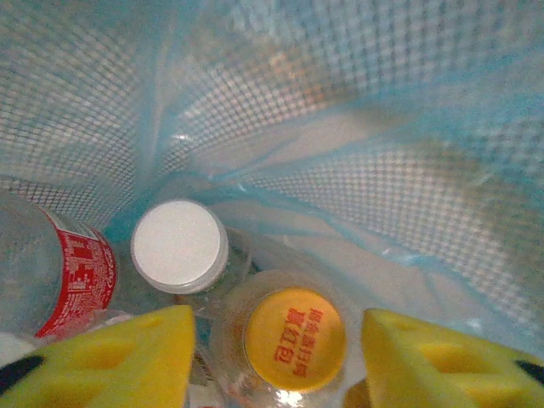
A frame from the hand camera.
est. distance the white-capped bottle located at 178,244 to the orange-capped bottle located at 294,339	7 centimetres
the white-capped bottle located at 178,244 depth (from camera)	14 centimetres
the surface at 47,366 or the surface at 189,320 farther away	The surface at 189,320
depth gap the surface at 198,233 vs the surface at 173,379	6 centimetres
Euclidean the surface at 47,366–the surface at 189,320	3 centimetres
